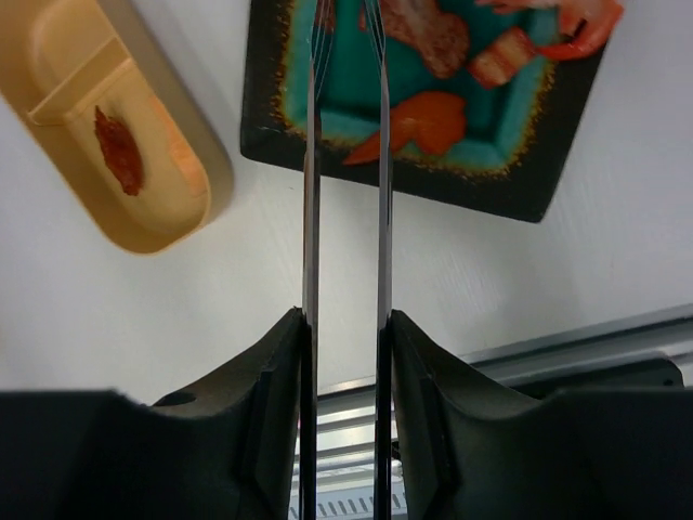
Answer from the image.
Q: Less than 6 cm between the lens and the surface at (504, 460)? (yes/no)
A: Yes.
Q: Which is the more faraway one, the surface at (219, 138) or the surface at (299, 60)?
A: The surface at (219, 138).
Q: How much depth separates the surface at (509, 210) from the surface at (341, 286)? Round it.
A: About 7 cm.
